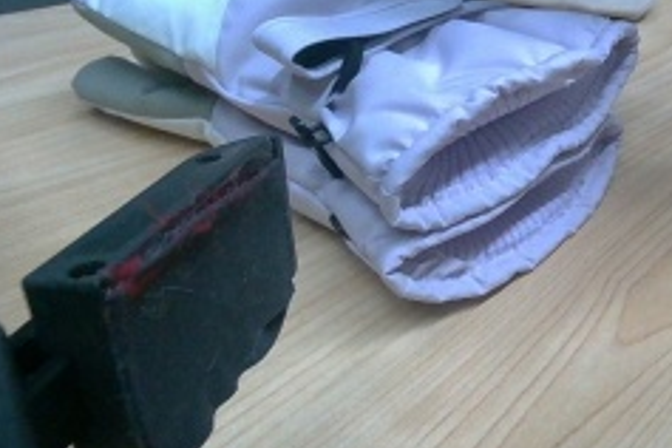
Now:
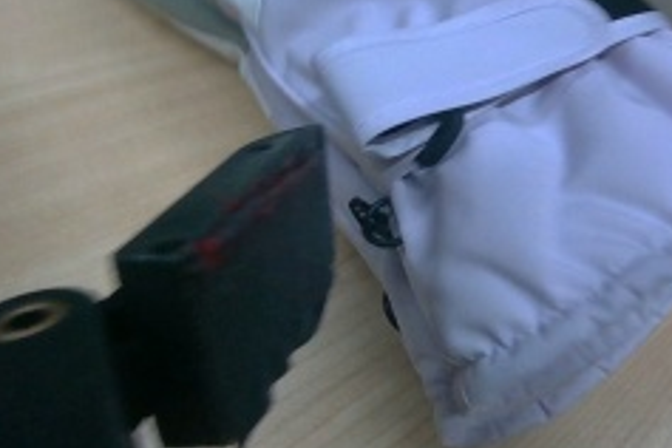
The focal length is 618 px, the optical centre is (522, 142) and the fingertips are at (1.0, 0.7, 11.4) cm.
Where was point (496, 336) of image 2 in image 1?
[400, 145]
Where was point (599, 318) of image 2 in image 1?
[468, 107]
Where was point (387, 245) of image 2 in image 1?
[318, 144]
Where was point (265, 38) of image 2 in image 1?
[221, 71]
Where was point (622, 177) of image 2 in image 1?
[482, 59]
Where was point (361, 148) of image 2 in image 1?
[289, 68]
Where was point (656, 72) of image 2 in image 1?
[501, 20]
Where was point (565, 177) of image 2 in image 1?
[442, 70]
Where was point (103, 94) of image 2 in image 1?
[94, 179]
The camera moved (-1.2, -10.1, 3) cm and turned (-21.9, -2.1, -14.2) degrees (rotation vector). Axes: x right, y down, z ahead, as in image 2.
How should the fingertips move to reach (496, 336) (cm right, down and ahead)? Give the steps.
Same point in image 1: (400, 145)
Lens distortion: small
With the camera's turn undone = (400, 145) rotated by (21.9, 2.1, 14.2) degrees = (448, -131)
Parallax in y = -131 - 336 = -467 px
Pixels from centre = -131 - 142 = -273 px
Depth = (focal length * move down - pixels from centre * move ahead) / parallax = (618 * (-10.1) - (-273) * 3) / (-467) = (-6241.8 - (-819)) / (-467) = -5422.8 / (-467) = 11.6 cm
Right of the camera = (x - centre x) * depth / focal length = (496 - 522) * 11.6 / 618 = -0.5 cm
Down from the camera = (y - centre y) * depth / focal length = (336 - 142) * 11.6 / 618 = 3.6 cm
From the fingertips = (right, down, depth) - fingertips = (-0.5, 3.6, 11.6) - (1.0, 0.7, 11.4) = (-1.5, 2.9, 0.2) cm
Between the fingers? no
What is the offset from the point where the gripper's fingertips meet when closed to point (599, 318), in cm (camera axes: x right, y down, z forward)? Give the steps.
Same point in image 1: (468, 107)
Lens distortion: small
With the camera's turn undone = (468, 107) rotated by (21.9, 2.1, 14.2) degrees = (529, -156)
Parallax in y = -156 - 318 = -474 px
Pixels from centre = -156 - 142 = -298 px
Depth = (focal length * move down - pixels from centre * move ahead) / parallax = (618 * (-10.1) - (-298) * 3) / (-474) = (-6241.8 - (-894)) / (-474) = -5347.8 / (-474) = 11.3 cm
Right of the camera = (x - centre x) * depth / focal length = (599 - 522) * 11.3 / 618 = 1.4 cm
Down from the camera = (y - centre y) * depth / focal length = (318 - 142) * 11.3 / 618 = 3.2 cm
From the fingertips = (right, down, depth) - fingertips = (1.4, 3.2, 11.3) - (1.0, 0.7, 11.4) = (0.4, 2.5, -0.1) cm
Between the fingers? no
